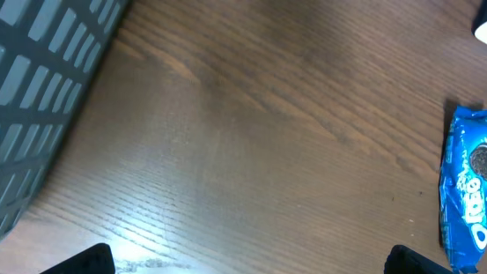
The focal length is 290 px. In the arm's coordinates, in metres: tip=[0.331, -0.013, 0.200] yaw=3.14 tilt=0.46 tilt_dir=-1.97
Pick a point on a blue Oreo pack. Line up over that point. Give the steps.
Blue Oreo pack: at (466, 177)
Where the gripper would land: (208, 185)
Offset right in the picture ~ 0.296 m
Offset up in the picture ~ 0.008 m
Picture right, in the arm's axes = (cos(yaw), sin(yaw)) = (cos(3.14), sin(3.14)) = (-1.000, 0.002)
Picture up, in the arm's axes = (-sin(yaw), cos(yaw)) = (-0.002, -1.000)
Move = offset right * picture right + offset up * picture up = 0.296 * (-1.000, 0.002) + 0.008 * (-0.002, -1.000) = (-0.296, -0.007) m
Target = tip + move = (0.331, -0.013) + (-0.296, -0.007) = (0.035, -0.020) m
Length of the move = sqrt((-0.296)**2 + (-0.007)**2) = 0.296 m
Lined up before the move (within 0.02 m)? 0.296 >= 0.02, so no
